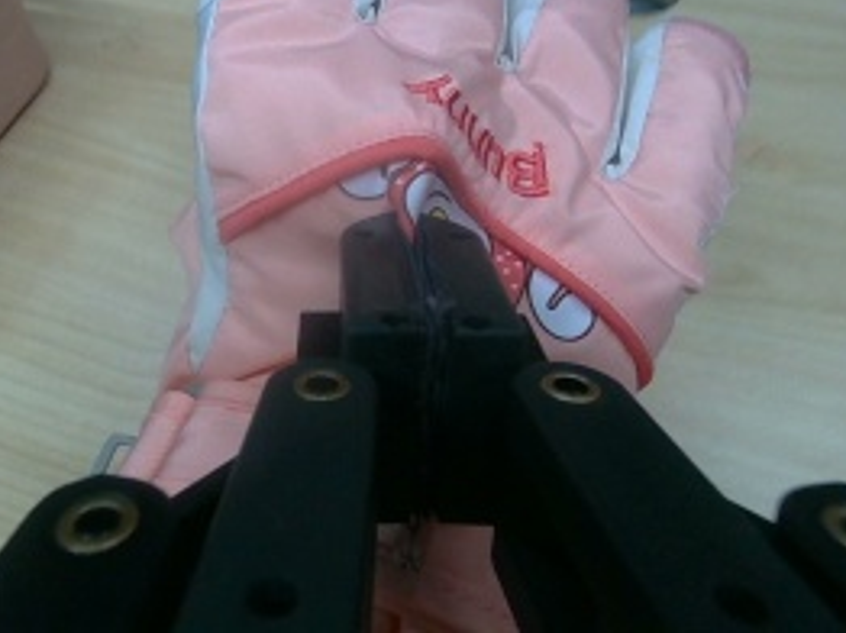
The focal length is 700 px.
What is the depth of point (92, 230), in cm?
29.4
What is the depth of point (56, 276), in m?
0.282
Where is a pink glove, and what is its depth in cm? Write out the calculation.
Position in the image: (418, 92)
Edges: (197, 164), (701, 247)
Apparent size = √((701 − 197)² + (247 − 164)²) = 511 px
True size ≈ 9.2 cm
Distance from the camera = focal length × true size / apparent size = 700 × 9.2 / 511 = 12.6 cm
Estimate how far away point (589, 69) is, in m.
0.140
